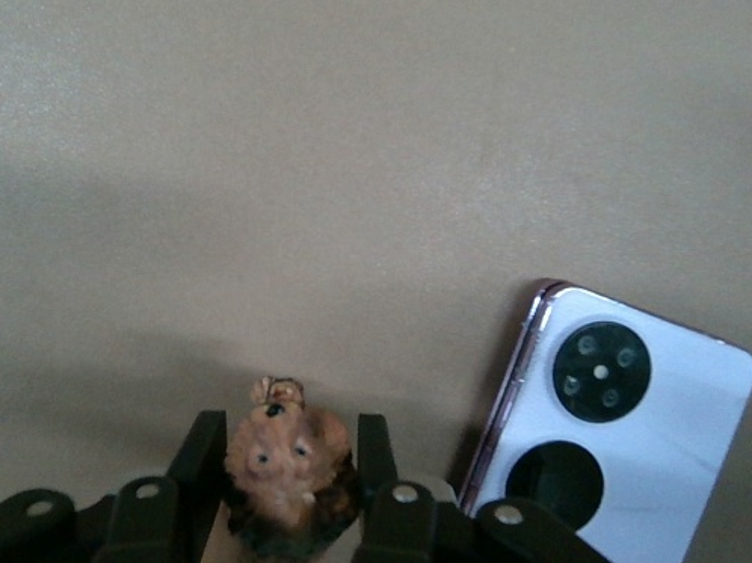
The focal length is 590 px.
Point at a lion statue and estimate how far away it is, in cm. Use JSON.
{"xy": [286, 470], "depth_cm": 12.5}
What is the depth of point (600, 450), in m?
0.181
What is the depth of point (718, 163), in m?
0.193
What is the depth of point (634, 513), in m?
0.183
